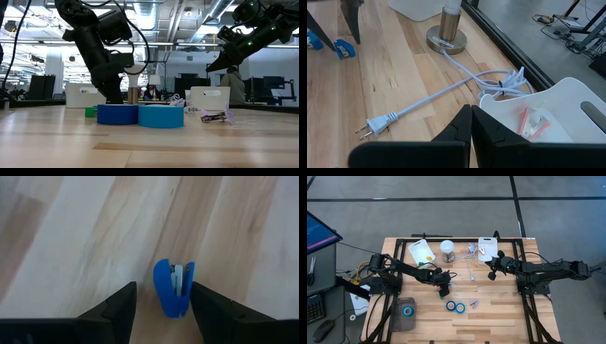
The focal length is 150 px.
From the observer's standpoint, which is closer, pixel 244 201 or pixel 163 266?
pixel 163 266

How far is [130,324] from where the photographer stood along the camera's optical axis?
0.086m

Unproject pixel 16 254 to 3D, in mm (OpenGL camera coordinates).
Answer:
(-109, 6, -122)

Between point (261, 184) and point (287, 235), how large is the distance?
4.8cm

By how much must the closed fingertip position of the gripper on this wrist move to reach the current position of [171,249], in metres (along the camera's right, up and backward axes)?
(0.007, 0.029, -0.011)

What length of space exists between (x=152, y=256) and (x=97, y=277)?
0.046 m

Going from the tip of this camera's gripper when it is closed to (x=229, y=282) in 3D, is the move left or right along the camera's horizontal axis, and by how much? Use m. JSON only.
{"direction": "right", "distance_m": 0.051}

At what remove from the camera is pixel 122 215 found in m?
0.126

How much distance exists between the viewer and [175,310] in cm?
9.8

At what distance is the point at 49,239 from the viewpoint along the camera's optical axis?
123 mm

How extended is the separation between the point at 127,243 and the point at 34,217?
8.3cm

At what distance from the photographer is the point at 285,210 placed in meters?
0.124

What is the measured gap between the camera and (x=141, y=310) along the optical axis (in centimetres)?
11.4

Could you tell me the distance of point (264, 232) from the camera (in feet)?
0.398

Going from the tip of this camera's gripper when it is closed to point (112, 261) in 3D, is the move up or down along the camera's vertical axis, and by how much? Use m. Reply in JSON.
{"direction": "up", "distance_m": 0.019}

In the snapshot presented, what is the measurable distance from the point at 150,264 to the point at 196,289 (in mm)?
41

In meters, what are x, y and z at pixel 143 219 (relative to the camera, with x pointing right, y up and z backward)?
(-0.005, 0.035, -0.125)

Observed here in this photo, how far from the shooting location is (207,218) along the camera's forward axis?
12.4 centimetres

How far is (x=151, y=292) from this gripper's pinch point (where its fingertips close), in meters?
0.012

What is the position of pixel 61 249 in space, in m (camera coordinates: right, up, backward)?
(-0.072, 0.010, -0.122)

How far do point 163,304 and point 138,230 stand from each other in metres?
0.061

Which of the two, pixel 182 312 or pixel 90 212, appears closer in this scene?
pixel 182 312

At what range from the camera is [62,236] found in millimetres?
124

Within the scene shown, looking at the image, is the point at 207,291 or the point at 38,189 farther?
the point at 38,189

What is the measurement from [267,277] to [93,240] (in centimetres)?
14.1
